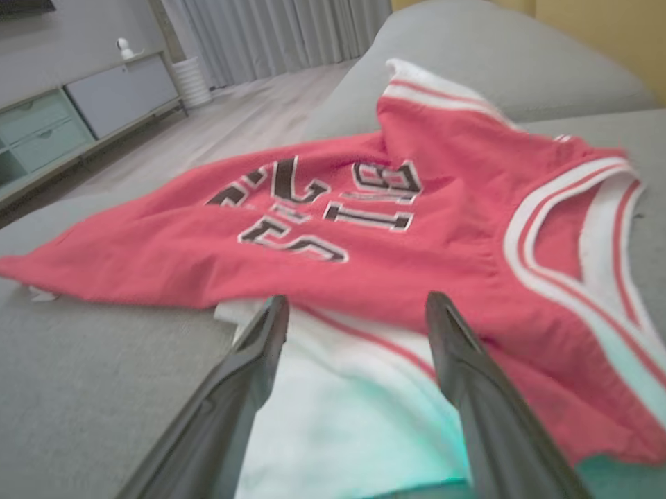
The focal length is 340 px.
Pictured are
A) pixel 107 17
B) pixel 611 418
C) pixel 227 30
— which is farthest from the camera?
pixel 227 30

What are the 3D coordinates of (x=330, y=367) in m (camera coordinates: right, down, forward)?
(-0.001, 0.053, 0.149)

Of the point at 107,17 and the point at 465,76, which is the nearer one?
the point at 465,76

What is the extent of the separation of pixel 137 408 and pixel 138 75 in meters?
2.933

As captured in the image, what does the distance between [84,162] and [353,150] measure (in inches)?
103.58

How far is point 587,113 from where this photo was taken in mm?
457

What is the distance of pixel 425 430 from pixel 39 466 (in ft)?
0.599

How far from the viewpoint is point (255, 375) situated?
80 mm

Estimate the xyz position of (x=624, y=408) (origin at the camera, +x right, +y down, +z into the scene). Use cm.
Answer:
(9.8, 5.3, 10.4)

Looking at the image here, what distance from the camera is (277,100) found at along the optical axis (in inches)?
102.17

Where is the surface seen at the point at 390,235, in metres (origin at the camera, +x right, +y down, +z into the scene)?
(0.032, -0.008, 0.190)

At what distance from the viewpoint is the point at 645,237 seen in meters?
0.165

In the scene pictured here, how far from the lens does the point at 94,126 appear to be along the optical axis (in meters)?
2.159

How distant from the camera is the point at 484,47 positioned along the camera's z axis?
0.684 m

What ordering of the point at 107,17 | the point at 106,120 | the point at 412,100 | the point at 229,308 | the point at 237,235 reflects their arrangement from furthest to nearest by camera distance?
the point at 107,17 → the point at 106,120 → the point at 412,100 → the point at 237,235 → the point at 229,308

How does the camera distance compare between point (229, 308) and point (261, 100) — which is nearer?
point (229, 308)

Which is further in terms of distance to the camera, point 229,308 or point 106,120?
point 106,120

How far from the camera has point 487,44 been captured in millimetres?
700

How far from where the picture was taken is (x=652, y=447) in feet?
0.312

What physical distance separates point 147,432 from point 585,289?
20.6 centimetres

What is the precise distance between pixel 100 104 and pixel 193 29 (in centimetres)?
192.8

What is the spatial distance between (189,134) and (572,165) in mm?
2557

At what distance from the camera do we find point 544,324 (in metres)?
0.119
